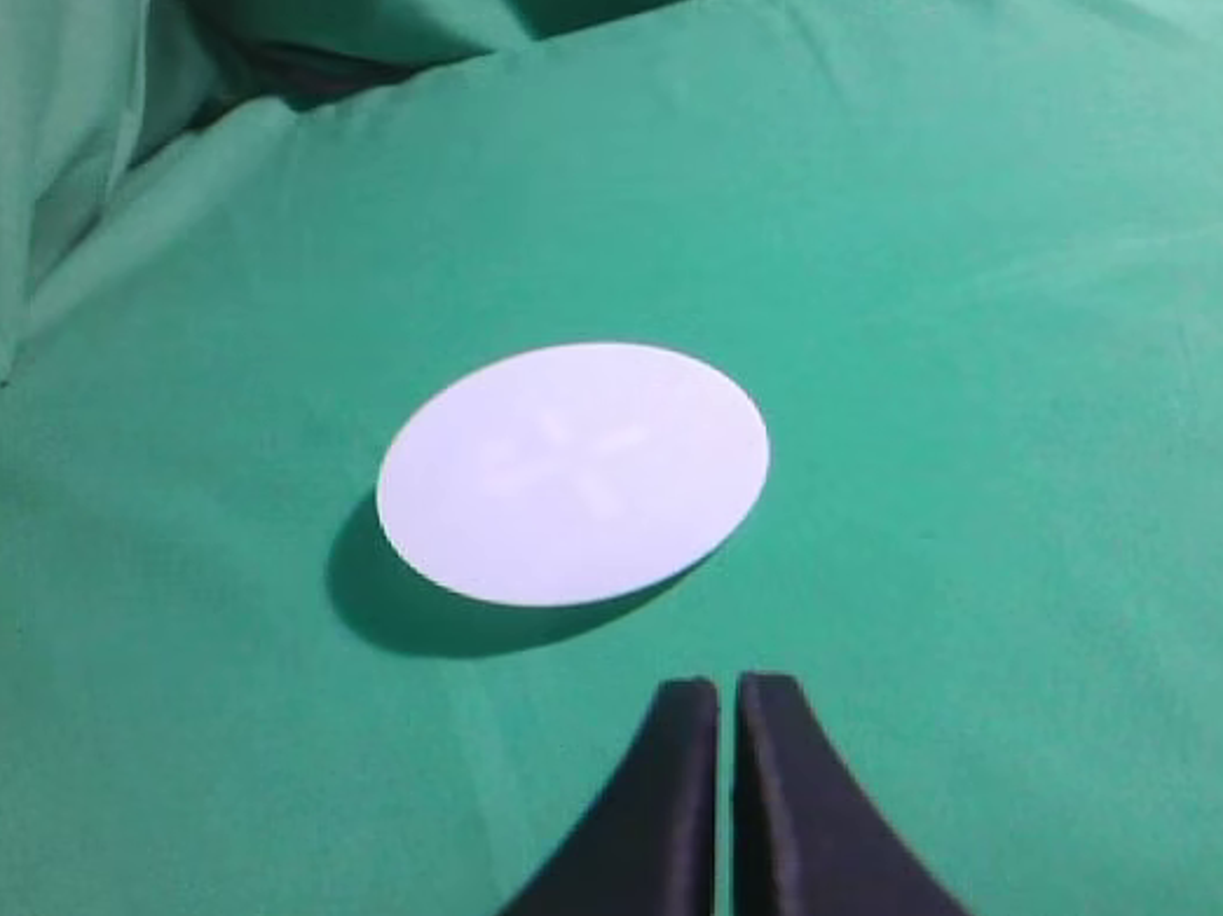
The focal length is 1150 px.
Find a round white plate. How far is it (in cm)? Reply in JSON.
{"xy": [572, 476], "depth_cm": 34.4}
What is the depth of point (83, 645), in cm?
34.1
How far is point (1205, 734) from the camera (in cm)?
24.4
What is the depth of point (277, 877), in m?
0.266
